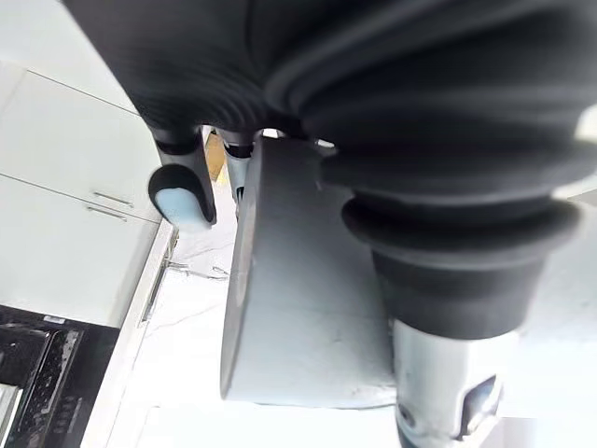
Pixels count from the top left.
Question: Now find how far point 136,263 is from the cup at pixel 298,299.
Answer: 115.7 cm

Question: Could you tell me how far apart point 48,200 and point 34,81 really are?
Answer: 45.2 cm

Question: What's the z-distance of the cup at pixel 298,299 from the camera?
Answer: 7.9 cm

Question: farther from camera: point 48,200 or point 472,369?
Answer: point 48,200

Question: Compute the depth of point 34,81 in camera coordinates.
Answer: 102.1 cm

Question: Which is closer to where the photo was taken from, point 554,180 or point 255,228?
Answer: point 554,180

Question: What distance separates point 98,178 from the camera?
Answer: 104.7 cm

